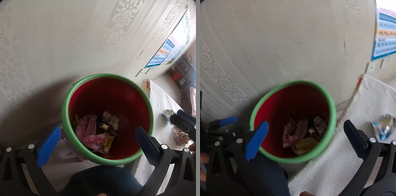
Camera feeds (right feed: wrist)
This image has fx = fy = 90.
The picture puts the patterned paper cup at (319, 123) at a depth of 0.373 m.
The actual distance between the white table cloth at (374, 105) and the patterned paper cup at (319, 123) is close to 0.233 m.
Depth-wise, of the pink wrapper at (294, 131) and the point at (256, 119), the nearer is the point at (256, 119).
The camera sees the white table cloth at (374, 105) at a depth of 0.198 m.
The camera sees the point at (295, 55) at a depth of 0.277 m.
